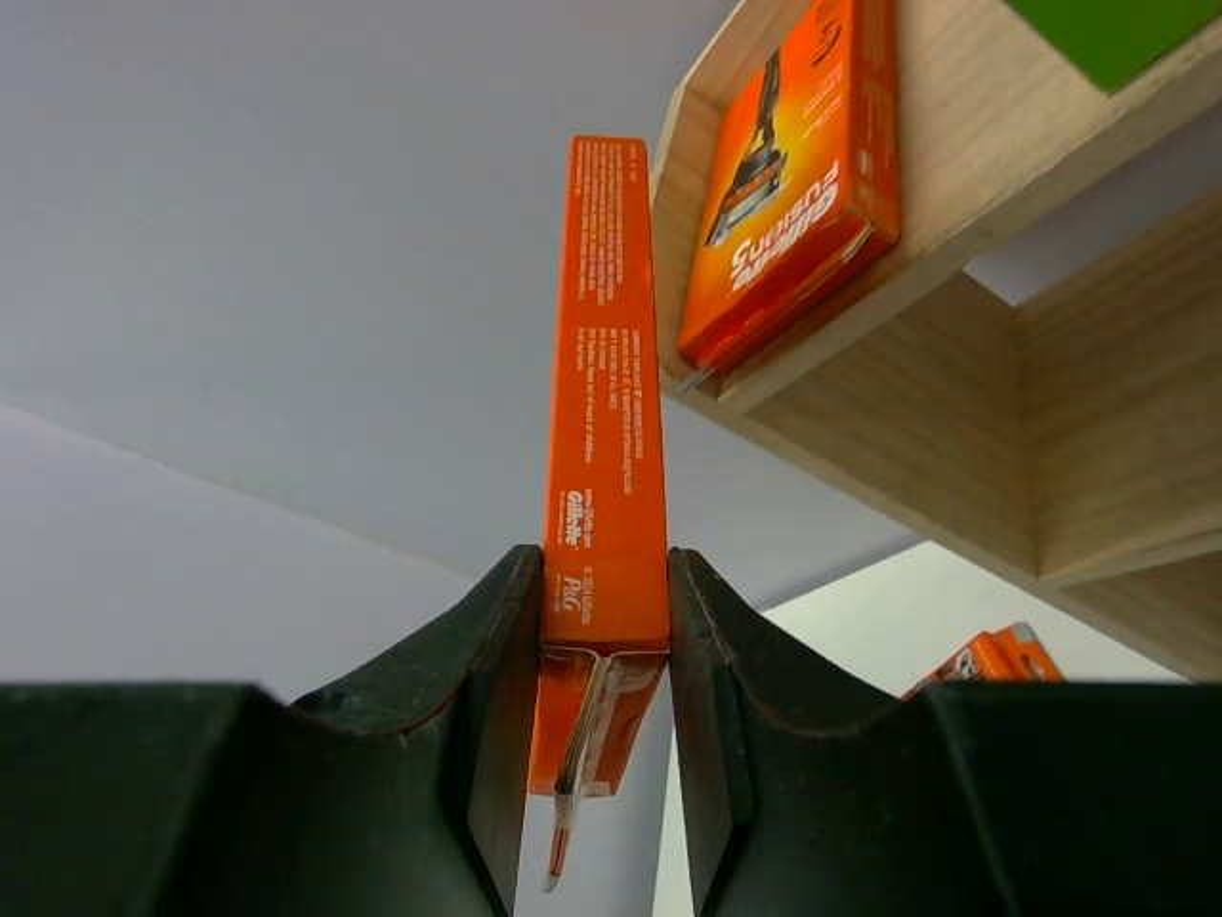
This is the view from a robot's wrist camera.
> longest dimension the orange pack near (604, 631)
7.0 inches.
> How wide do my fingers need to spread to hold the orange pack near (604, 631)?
0.9 inches.
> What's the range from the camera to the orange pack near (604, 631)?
5.0 inches.
